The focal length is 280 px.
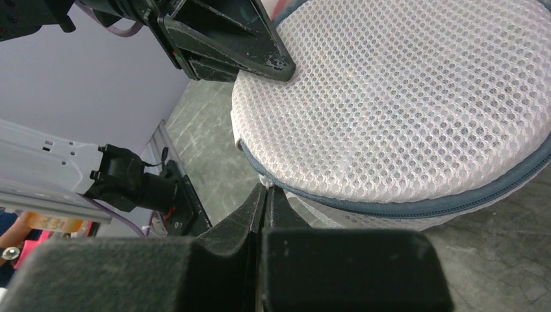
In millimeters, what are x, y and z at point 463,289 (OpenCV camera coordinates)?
(126, 92, 191)

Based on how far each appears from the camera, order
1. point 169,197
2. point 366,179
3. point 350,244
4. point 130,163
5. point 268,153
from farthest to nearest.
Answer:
1. point 169,197
2. point 130,163
3. point 268,153
4. point 366,179
5. point 350,244

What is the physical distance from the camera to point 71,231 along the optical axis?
89.1 centimetres

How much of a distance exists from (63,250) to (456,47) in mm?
159

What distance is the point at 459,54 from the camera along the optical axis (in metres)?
0.129

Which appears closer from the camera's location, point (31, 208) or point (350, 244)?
point (350, 244)

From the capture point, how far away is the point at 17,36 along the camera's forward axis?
0.225 meters

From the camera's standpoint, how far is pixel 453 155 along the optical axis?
106mm

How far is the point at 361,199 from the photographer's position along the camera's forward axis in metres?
0.113

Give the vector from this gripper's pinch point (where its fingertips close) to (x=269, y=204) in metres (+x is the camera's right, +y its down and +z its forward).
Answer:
(0.002, 0.001, -0.039)

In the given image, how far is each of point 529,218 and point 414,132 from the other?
0.134 metres

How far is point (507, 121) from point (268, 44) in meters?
0.129

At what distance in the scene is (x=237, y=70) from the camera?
0.184 meters

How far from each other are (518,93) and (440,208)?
5.6 centimetres

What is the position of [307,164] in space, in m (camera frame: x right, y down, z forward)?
(0.012, 0.005, 0.128)

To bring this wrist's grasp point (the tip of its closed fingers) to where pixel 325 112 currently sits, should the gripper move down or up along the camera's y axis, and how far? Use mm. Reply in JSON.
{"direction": "up", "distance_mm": 40}

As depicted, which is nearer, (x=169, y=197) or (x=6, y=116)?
(x=169, y=197)

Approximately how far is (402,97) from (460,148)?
36mm

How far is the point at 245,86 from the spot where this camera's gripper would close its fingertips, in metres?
0.067

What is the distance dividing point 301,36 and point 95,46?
0.614m

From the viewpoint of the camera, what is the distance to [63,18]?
0.219 m

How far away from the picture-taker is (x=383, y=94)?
136 mm

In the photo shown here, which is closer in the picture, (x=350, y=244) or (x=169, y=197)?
(x=350, y=244)

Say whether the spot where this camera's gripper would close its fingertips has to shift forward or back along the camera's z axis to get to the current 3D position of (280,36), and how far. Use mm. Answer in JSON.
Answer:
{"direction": "forward", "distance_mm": 37}

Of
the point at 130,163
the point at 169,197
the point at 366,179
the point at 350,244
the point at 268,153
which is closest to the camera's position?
the point at 350,244

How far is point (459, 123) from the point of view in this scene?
0.369 ft

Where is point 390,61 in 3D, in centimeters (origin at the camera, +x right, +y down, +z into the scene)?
(5.6, -4.8, 14.3)
